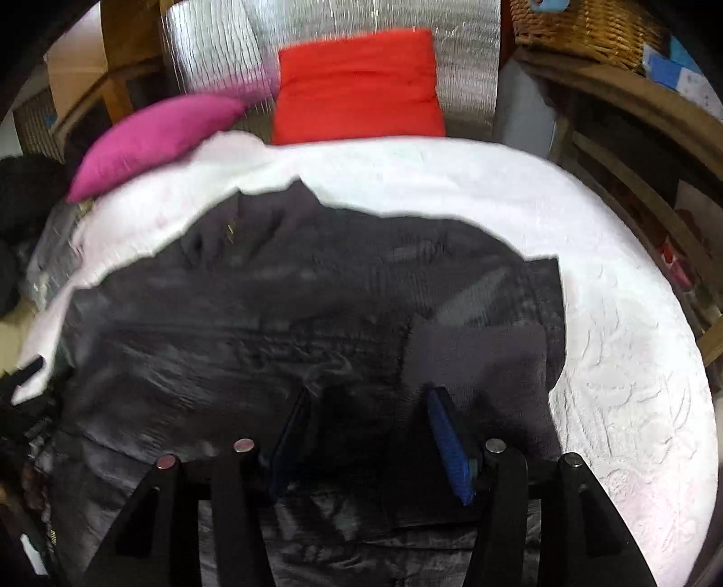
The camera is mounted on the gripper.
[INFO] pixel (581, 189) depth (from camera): 0.361 meters
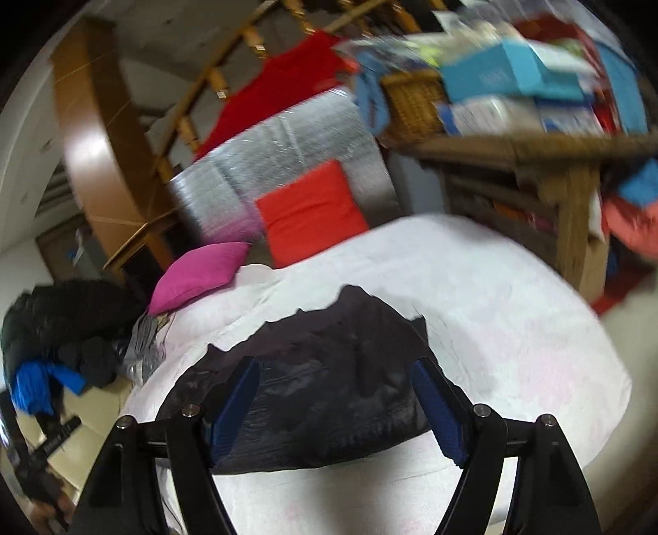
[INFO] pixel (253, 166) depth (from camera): 0.992 meters
